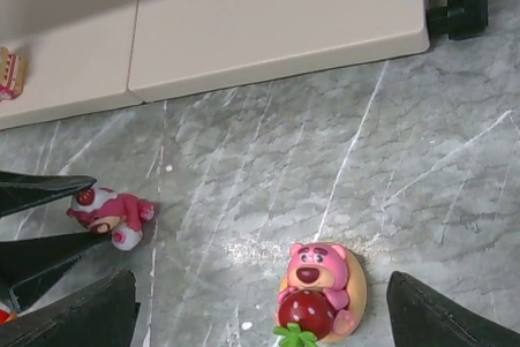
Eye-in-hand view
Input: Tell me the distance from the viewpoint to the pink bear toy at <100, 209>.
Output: approximately 12.7 inches
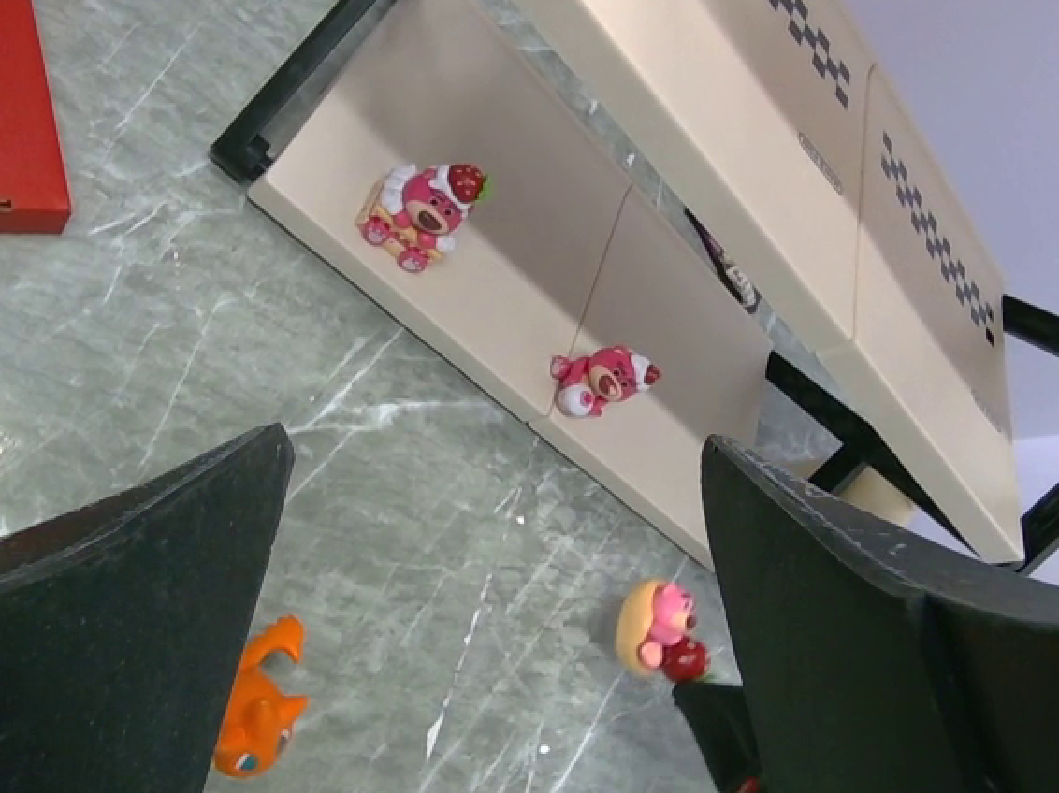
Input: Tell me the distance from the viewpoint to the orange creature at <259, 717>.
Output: approximately 11.6 inches
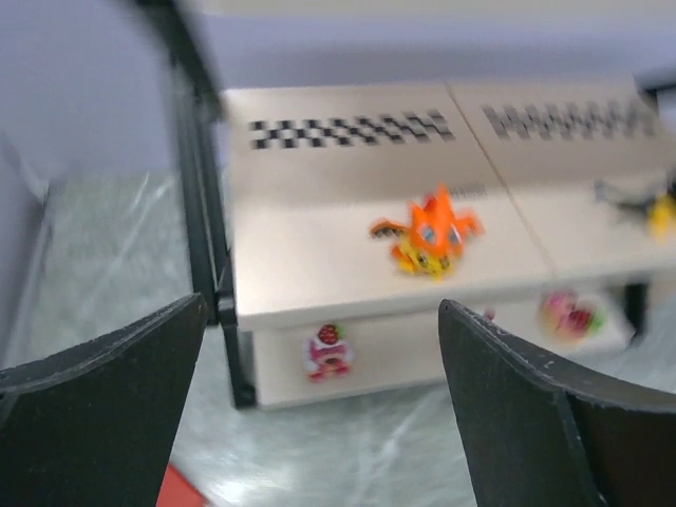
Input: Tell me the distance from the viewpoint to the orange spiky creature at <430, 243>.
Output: approximately 9.5 inches
